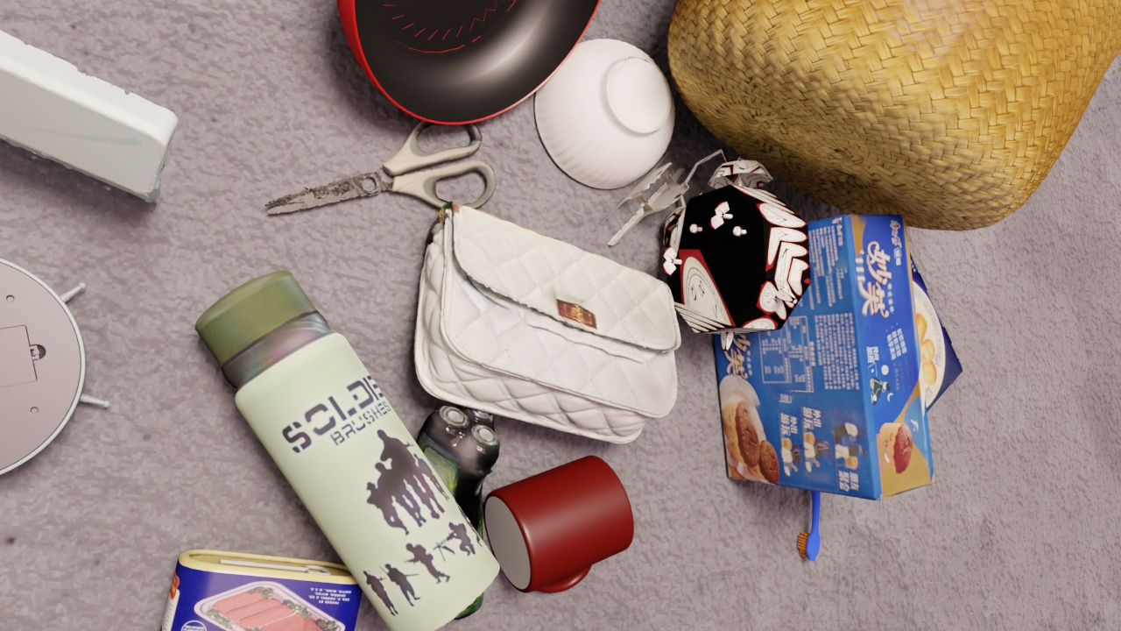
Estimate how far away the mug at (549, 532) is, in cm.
58.2
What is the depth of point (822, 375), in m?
0.61
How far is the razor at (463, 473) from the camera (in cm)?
54.7
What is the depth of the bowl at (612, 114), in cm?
62.6
